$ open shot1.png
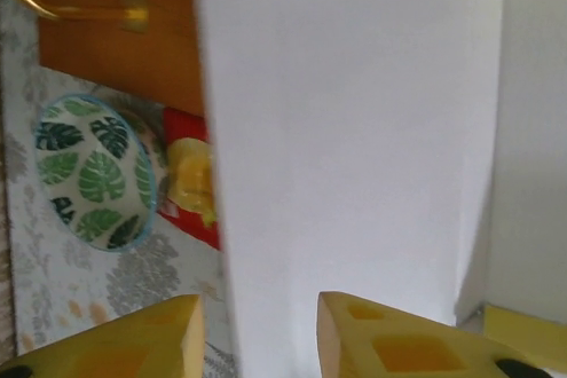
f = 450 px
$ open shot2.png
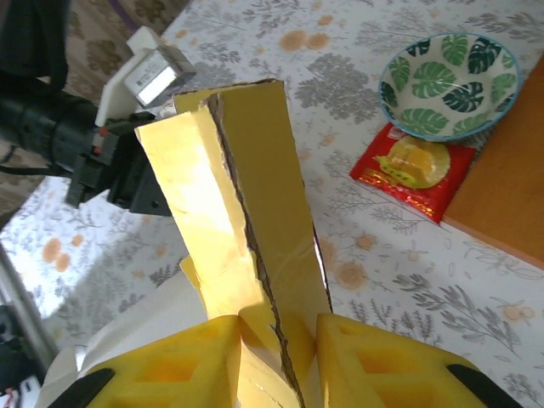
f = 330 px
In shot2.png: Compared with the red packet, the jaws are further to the left in the image.
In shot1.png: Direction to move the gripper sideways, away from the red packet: right.
